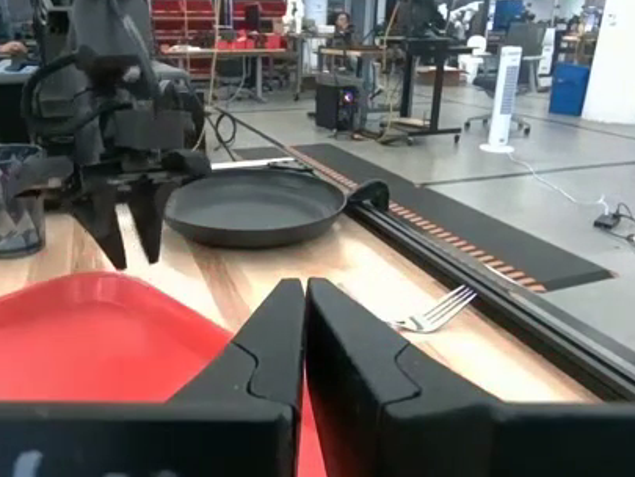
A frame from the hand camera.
After going 30 centimeters forward, am I still short of the tray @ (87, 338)? Reply YES or NO.
Answer: NO
What is the Euclidean distance from the gripper fingertips to the fork (centimetres)? A rough figure will do. Just the number.
Answer: 36
The tray sideways from the fingers: how far (centimetres)? A rough figure will do. Just the number. Count right as positive.
Answer: -15
